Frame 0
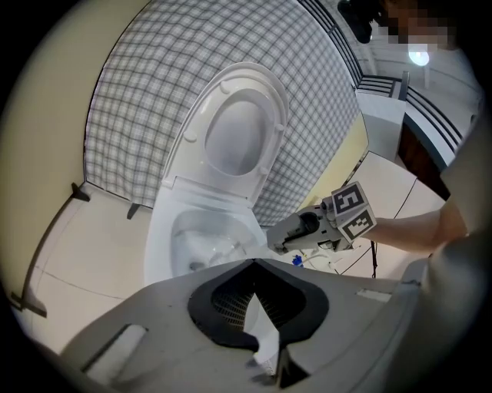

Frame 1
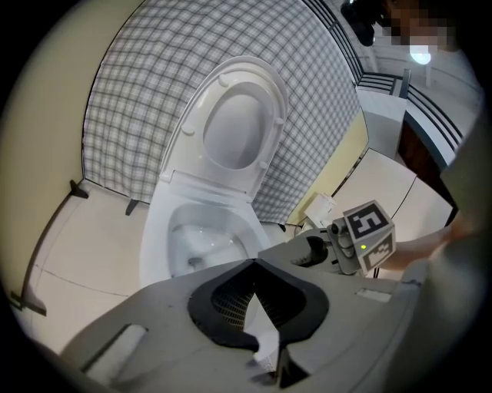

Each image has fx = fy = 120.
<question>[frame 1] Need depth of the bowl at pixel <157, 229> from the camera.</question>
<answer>0.202m</answer>
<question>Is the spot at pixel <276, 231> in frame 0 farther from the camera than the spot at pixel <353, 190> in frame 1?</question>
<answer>nope</answer>
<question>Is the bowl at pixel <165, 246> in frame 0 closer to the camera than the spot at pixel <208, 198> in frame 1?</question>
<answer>yep</answer>
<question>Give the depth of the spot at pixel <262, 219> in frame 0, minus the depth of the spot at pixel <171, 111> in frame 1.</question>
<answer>0.709m</answer>
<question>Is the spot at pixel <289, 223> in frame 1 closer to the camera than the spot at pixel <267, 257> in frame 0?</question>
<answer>nope</answer>
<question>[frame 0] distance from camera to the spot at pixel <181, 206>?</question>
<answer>0.316m</answer>
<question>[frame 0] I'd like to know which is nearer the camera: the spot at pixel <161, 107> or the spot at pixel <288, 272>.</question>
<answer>the spot at pixel <288, 272></answer>
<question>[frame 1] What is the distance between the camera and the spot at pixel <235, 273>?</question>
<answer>0.077m</answer>
